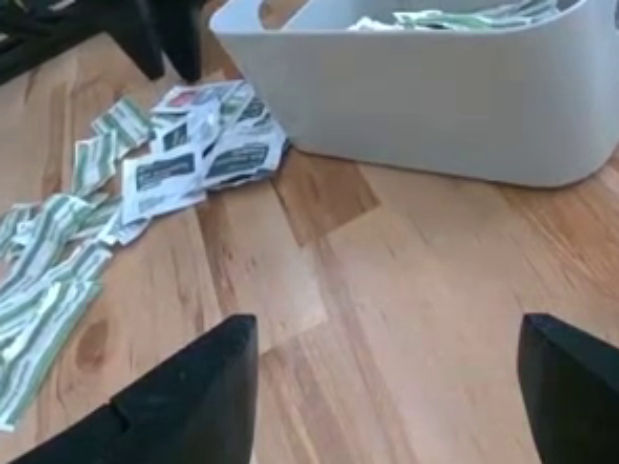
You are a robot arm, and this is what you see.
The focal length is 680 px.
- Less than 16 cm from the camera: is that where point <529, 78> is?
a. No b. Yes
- a. No
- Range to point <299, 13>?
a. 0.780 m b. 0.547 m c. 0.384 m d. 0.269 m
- c. 0.384 m
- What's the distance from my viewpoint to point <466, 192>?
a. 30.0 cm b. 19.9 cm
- a. 30.0 cm
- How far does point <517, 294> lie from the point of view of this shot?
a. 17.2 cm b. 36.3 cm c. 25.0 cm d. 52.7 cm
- c. 25.0 cm
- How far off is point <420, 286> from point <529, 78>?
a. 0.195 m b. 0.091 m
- b. 0.091 m
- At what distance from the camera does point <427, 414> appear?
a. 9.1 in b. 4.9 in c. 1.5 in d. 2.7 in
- a. 9.1 in
